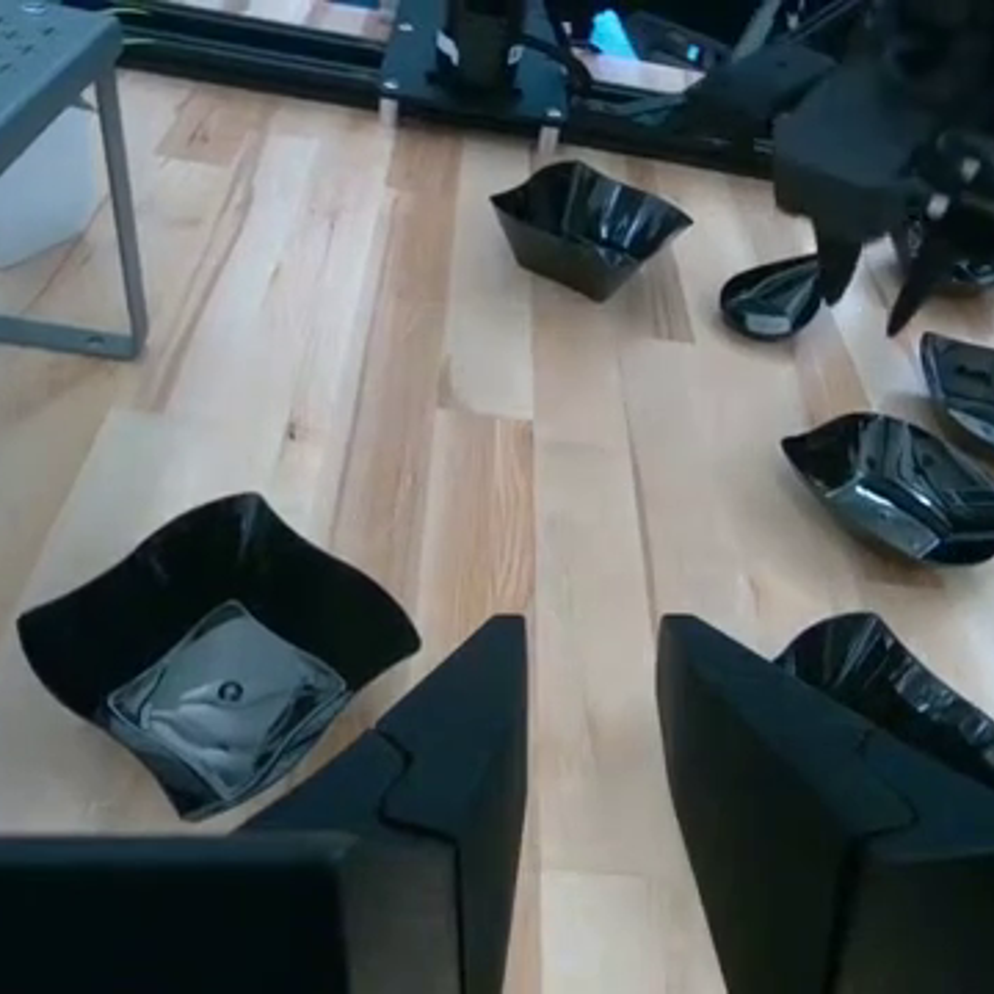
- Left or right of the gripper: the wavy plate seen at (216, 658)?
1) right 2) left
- 2) left
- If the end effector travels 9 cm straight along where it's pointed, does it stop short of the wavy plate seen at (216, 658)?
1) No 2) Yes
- 2) Yes
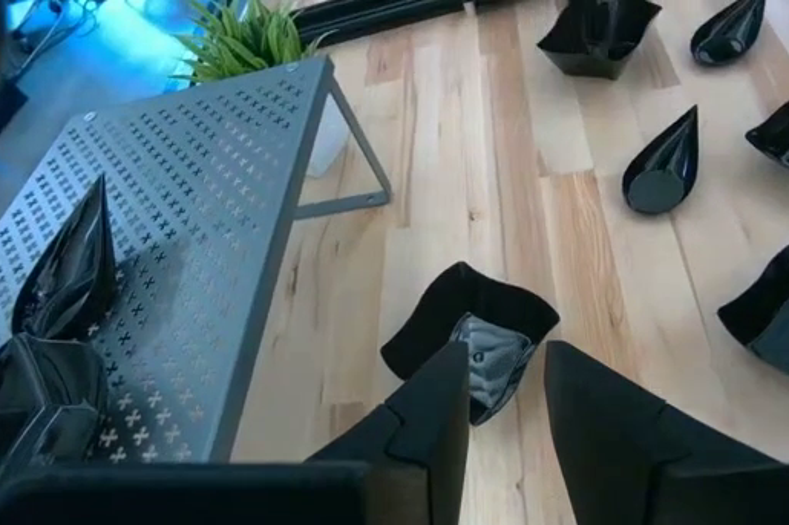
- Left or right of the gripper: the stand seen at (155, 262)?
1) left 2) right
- 1) left
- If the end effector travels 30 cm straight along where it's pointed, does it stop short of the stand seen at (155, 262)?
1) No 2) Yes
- 1) No
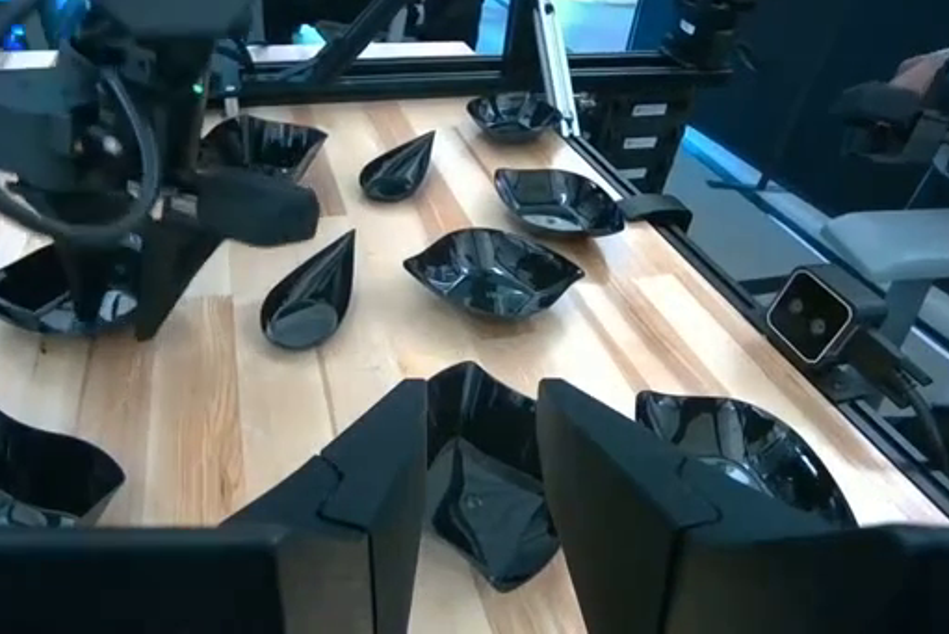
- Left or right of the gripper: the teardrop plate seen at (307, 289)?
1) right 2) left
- 2) left
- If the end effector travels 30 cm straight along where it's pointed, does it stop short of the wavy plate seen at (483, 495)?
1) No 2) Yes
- 1) No
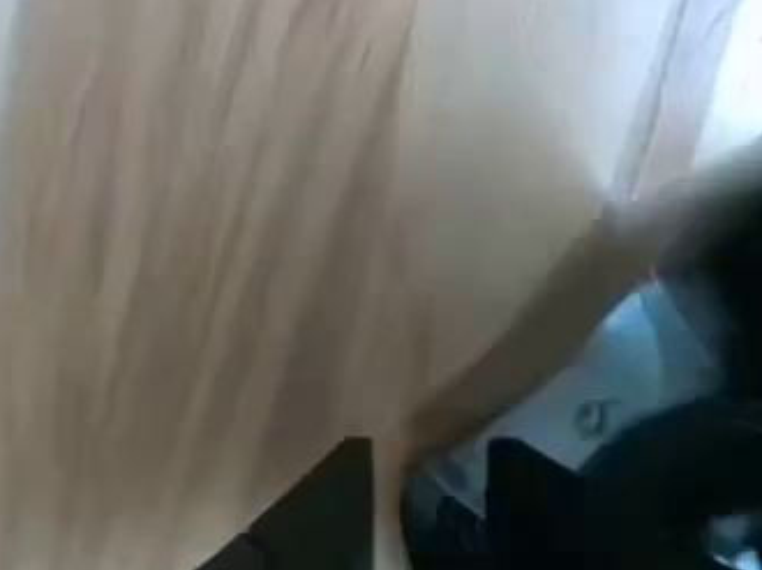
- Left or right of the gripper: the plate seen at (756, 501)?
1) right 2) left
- 1) right
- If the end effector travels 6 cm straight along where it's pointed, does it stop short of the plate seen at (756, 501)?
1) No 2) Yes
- 1) No
